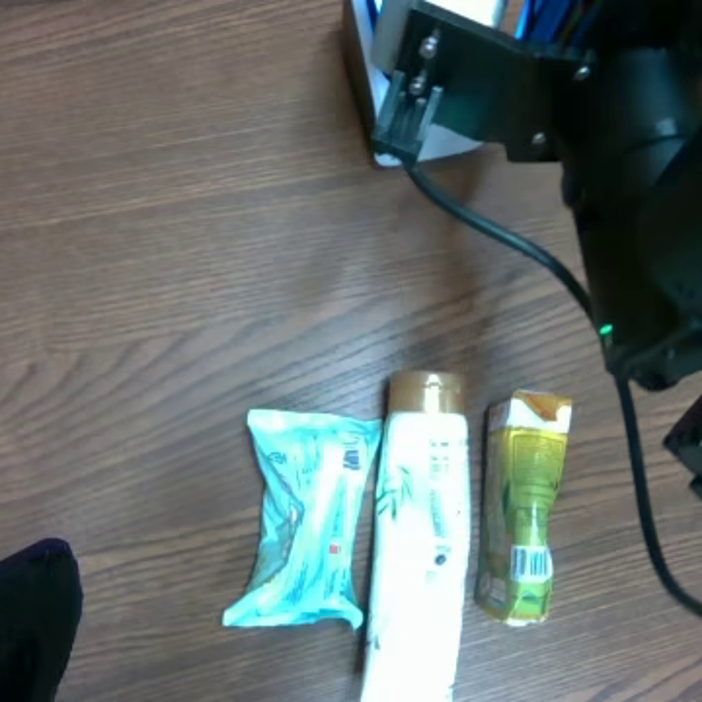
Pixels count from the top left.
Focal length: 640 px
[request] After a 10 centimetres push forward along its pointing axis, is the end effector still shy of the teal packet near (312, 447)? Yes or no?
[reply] Yes
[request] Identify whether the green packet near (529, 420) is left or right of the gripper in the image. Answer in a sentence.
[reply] For the green packet near (529, 420), it's right.
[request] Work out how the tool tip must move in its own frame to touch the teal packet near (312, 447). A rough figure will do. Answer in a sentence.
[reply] The TCP reaches the teal packet near (312, 447) after a tool-frame translation of 5 centimetres to the left, 15 centimetres down and 25 centimetres forward.
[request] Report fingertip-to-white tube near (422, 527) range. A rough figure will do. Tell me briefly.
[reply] 28 centimetres in a straight line.
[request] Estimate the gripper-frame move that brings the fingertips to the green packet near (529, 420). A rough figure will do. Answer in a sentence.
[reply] It's 8 centimetres to the right, 13 centimetres down and 25 centimetres forward in the gripper's frame.
